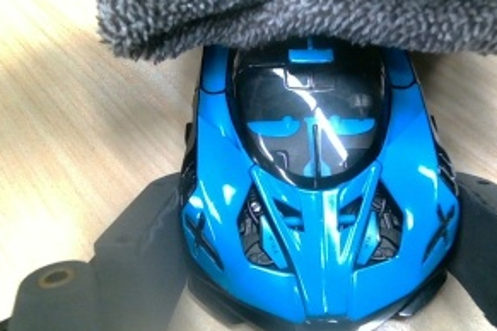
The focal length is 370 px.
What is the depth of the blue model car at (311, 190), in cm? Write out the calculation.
Actual size: about 5.8 cm
Edges: (180, 190), (456, 190)
Size in the image = 456 - 180 = 276 px
Depth = focal length * actual size / size in the image = 370 * 5.8 / 276 = 7.8 cm
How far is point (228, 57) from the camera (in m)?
0.089
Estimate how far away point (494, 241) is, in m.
0.071
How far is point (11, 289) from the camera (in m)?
0.100
